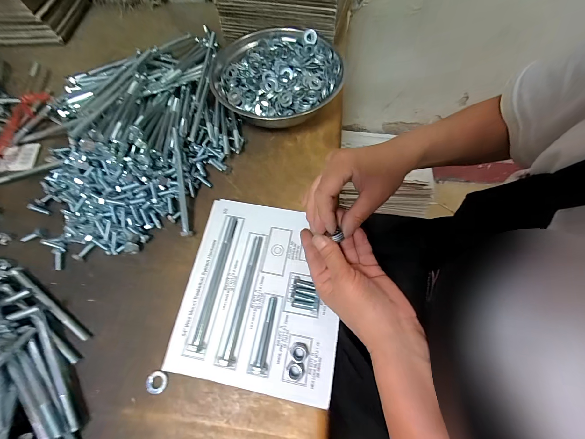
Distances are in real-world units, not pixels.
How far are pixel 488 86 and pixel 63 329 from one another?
1.202 metres

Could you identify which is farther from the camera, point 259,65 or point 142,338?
point 259,65

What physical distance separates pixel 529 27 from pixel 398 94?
13.73 inches

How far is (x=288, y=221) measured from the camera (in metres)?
0.354

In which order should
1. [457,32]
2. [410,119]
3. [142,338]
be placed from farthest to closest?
[410,119]
[457,32]
[142,338]

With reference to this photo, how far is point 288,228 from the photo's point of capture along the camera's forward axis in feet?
1.149

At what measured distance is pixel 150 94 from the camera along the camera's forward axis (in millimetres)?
453

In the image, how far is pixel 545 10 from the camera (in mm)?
650

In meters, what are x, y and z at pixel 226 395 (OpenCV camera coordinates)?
(-0.076, 0.204, 0.290)

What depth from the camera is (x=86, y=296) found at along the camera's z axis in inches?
13.42

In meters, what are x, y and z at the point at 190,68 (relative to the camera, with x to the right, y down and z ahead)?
(-0.200, -0.295, 0.489)

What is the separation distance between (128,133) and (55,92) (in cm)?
30.2

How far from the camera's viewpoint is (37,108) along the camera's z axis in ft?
1.490

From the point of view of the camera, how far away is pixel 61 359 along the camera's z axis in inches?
11.97

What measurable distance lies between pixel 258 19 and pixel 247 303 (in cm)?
50.3

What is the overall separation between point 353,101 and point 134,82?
64.5 cm

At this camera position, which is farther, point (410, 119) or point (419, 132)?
point (410, 119)

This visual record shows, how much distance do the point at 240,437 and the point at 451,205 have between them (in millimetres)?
1265

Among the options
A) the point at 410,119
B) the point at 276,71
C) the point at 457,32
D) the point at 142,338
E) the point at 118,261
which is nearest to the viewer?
the point at 142,338

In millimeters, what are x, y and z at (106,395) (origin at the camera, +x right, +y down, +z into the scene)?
(-219, 208, 295)

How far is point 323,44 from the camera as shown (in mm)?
444

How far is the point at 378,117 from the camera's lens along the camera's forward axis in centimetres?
92.2
